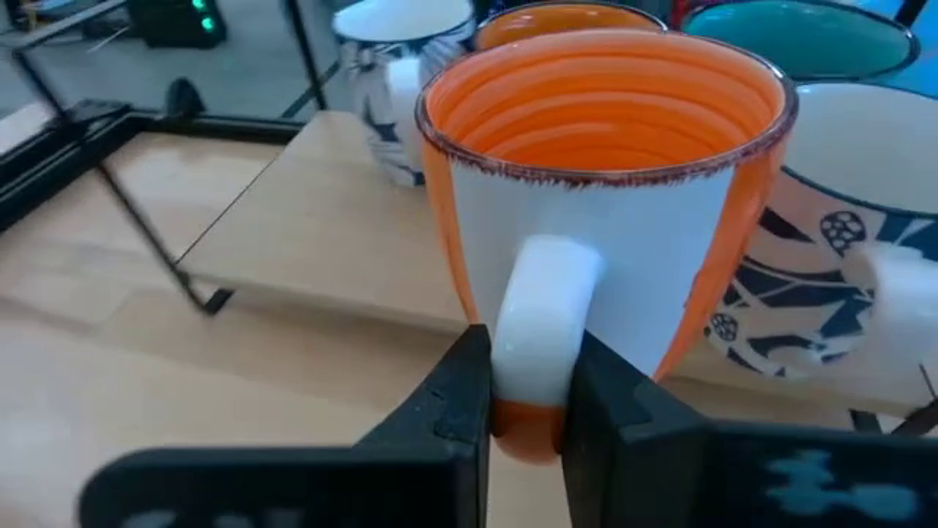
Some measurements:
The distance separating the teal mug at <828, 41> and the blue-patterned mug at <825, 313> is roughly 7.4 inches.
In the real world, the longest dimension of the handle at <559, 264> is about 1.7 inches.
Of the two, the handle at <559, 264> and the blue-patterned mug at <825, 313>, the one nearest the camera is the handle.
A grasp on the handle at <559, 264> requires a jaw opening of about 0.6 inches.
